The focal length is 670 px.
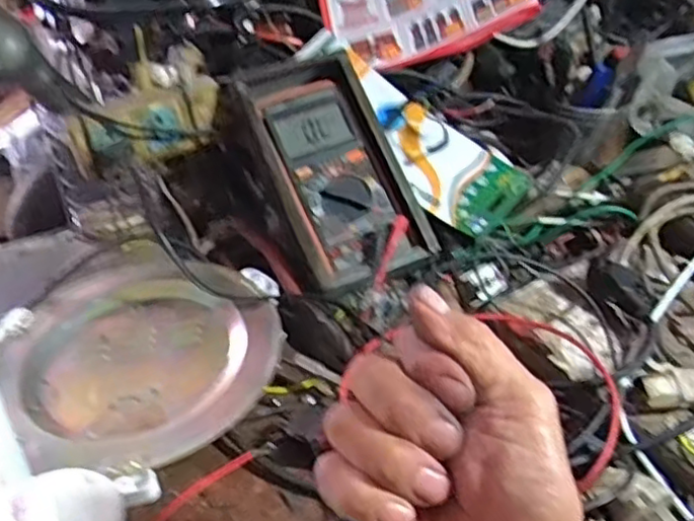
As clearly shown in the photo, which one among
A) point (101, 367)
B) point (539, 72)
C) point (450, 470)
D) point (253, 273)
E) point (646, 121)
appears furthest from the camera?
point (539, 72)

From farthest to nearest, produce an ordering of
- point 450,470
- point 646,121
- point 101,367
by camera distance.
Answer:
point 646,121 → point 101,367 → point 450,470

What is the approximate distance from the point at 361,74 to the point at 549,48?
253 millimetres

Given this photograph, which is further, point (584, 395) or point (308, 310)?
point (308, 310)

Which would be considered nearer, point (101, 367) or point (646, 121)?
point (101, 367)

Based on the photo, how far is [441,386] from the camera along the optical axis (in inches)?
10.10

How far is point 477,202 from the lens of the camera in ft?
1.987

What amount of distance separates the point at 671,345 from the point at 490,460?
0.304 meters

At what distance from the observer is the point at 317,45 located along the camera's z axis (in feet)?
2.172

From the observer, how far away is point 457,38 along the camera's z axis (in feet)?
2.246

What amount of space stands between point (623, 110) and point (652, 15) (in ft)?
0.763

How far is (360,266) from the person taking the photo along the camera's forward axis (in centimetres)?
53.9

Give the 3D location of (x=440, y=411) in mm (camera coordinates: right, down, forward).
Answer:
(35, 57, 253)

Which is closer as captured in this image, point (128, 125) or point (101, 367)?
point (101, 367)

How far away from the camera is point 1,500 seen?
287mm

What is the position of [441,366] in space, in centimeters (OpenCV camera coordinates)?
(3.6, 4.1, 25.9)

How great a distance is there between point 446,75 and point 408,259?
308 mm

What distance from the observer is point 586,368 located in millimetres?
462

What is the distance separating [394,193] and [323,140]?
78mm

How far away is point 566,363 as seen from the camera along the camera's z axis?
0.469 metres

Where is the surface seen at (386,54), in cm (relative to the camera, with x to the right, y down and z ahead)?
(4.1, -21.6, 69.8)

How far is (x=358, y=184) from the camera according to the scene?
22.47 inches

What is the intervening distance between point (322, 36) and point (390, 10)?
11.6cm
